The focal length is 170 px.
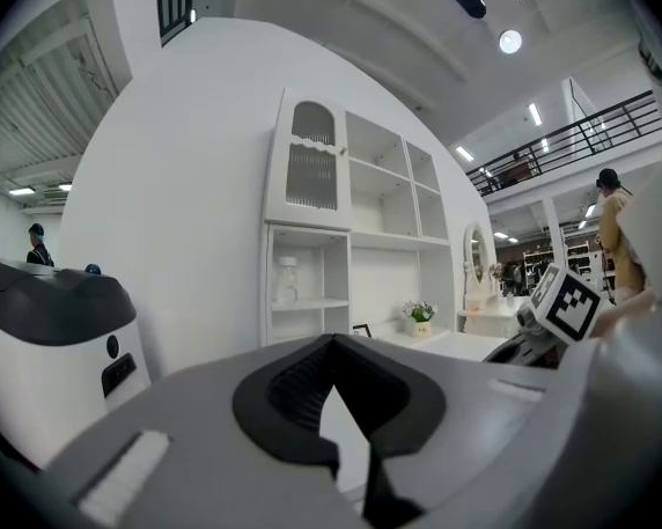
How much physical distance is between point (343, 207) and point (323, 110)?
0.483 m

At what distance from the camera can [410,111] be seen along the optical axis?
1.428 meters

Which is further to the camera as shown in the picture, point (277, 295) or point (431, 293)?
point (431, 293)

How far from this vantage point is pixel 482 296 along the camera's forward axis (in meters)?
1.333

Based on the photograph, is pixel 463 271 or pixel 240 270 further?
pixel 463 271

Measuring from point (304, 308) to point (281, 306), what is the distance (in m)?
0.071

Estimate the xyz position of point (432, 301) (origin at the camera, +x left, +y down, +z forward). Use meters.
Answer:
(-0.643, 0.245, 1.012)

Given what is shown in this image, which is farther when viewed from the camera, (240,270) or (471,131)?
(471,131)

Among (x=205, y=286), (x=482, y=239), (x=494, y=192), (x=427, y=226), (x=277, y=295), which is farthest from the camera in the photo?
(x=494, y=192)

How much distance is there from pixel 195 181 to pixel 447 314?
149.2cm

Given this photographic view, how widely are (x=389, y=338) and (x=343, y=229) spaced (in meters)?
0.636

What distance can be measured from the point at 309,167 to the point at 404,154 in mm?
621

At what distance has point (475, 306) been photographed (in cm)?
129.0

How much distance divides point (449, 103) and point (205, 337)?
6605 millimetres

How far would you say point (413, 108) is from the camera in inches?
142.05

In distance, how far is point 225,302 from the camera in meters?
0.645

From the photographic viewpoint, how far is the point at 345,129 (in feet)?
2.102

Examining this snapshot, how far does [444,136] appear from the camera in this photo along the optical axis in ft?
12.715

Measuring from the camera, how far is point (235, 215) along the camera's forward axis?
0.681 metres

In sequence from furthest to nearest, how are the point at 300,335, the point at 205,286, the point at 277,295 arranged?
the point at 300,335 → the point at 205,286 → the point at 277,295

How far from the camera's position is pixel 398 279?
102.5 centimetres

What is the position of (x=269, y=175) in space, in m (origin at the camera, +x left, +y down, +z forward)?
(0.201, -0.283, 0.502)

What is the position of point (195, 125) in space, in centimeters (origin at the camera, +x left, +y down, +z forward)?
(69.8, -68.5, 59.4)
